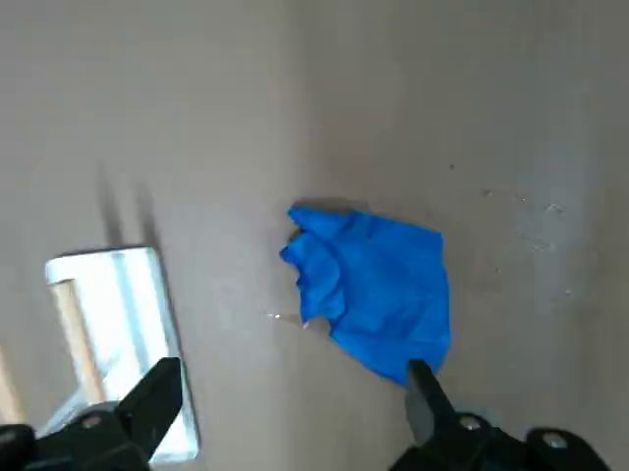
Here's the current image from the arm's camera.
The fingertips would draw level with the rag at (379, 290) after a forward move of 0.195 m.
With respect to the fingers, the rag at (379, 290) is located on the right.
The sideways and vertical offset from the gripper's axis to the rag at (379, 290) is 0.063 m to the right and 0.020 m down.
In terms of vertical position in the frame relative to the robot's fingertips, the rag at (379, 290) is further up.
